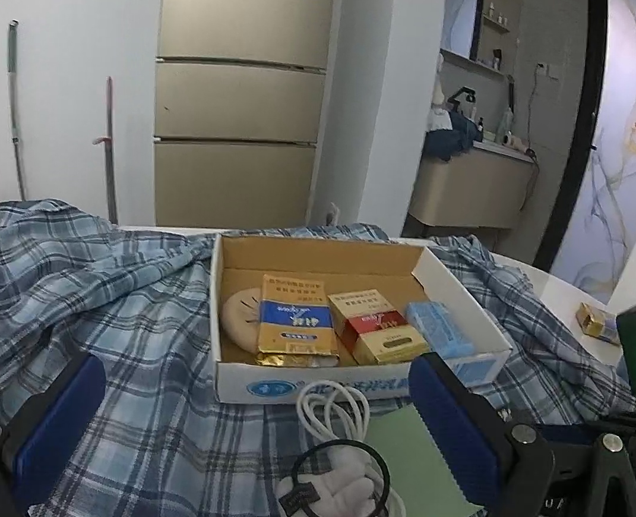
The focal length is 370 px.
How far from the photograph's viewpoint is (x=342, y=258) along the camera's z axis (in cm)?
40.0

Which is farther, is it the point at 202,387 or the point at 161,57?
the point at 161,57

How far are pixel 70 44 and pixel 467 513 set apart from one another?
5.720ft

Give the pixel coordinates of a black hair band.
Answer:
(330, 496)

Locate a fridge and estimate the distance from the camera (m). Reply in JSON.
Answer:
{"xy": [247, 27], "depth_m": 0.896}

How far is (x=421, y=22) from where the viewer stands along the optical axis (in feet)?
3.708

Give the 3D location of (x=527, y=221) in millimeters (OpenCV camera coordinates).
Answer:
(1274, -205, 1932)

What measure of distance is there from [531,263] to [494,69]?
1.150 m

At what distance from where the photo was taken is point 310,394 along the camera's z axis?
0.746 ft

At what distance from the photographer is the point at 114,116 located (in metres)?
1.286

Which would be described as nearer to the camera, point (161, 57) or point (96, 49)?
point (161, 57)

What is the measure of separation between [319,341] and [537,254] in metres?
2.111

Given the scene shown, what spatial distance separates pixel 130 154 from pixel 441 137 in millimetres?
1324

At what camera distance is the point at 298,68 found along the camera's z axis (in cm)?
102.1

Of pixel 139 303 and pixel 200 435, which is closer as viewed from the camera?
pixel 200 435

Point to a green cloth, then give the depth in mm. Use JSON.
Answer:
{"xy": [419, 472], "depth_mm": 196}

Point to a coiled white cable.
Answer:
(333, 407)

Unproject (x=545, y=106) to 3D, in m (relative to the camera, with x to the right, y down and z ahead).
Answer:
(1.366, -0.849, 1.692)

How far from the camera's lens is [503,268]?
42.1cm

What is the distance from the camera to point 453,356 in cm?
28.5

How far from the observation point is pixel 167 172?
3.392 feet

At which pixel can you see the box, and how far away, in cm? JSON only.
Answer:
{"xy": [448, 293], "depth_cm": 36.6}
